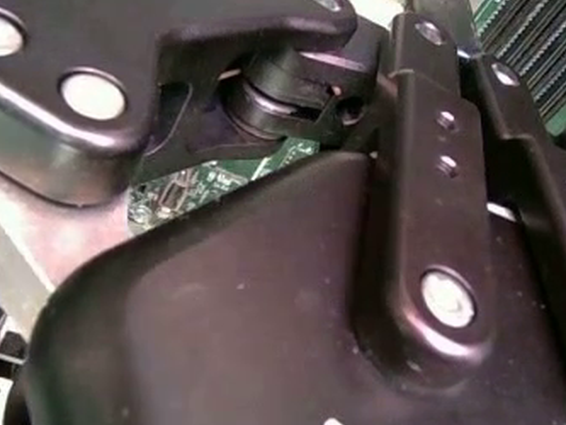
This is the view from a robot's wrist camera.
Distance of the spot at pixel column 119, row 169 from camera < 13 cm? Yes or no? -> Yes
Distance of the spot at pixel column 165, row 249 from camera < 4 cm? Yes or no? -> No
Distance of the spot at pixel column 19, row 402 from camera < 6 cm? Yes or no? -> No
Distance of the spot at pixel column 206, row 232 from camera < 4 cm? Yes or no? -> No
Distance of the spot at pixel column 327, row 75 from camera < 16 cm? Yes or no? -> Yes
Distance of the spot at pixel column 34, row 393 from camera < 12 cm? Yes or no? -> Yes
